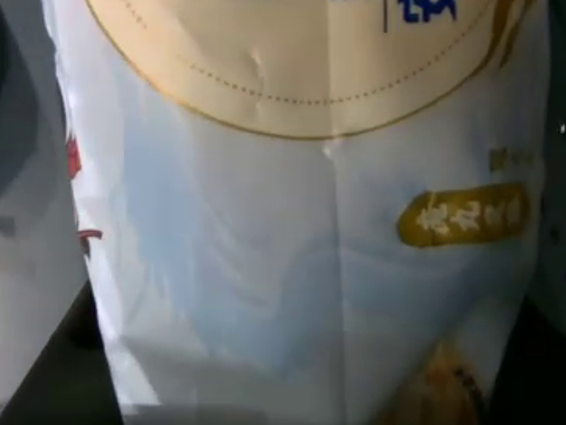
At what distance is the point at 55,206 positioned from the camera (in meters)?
0.18

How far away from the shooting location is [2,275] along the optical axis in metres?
0.17

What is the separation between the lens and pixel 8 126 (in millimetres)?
176

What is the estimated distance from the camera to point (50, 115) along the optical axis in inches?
7.21

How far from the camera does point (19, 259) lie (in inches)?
6.94

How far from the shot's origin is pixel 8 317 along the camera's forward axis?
0.571ft
